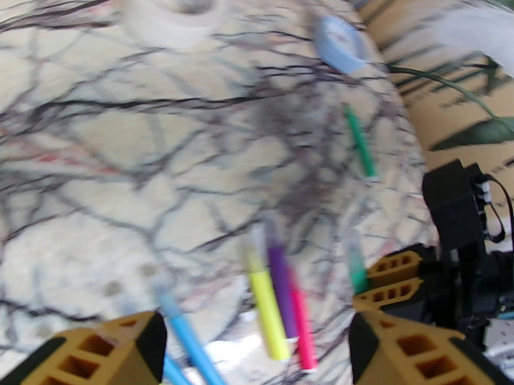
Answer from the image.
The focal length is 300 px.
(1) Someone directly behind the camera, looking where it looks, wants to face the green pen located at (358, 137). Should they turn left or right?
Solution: right
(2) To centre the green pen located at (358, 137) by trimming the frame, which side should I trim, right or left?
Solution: left
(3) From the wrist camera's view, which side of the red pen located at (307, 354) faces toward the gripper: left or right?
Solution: left
